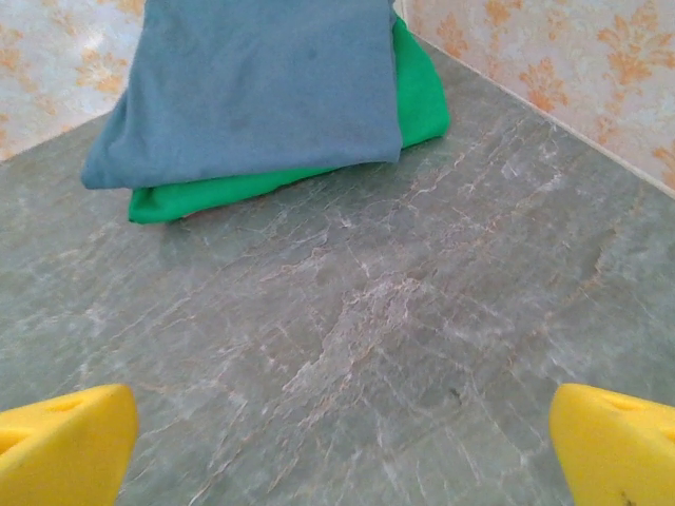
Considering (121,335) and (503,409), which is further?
(121,335)

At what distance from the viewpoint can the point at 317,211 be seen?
0.296m

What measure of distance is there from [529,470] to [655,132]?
253 mm

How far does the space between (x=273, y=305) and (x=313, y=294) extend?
0.026 m

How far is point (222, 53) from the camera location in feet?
1.006

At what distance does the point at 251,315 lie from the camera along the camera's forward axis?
0.835 feet

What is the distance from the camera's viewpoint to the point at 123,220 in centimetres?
34.4

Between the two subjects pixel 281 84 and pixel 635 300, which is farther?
pixel 281 84

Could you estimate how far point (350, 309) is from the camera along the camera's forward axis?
0.789 ft

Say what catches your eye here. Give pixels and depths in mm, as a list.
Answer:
- slate-blue t-shirt (253,84): 289 mm
- green t-shirt (422,105): 291 mm

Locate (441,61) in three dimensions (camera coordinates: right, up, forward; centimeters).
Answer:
(9.2, 17.3, 37.7)

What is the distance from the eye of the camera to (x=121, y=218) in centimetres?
34.6

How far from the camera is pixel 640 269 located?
0.702ft

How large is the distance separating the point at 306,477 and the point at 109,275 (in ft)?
0.702

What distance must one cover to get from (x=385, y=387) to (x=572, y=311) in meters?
0.103

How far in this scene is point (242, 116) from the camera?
0.923 feet

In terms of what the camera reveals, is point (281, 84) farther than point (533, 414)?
Yes

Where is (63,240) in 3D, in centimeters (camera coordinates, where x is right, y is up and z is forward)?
(-23.6, 0.7, 34.7)
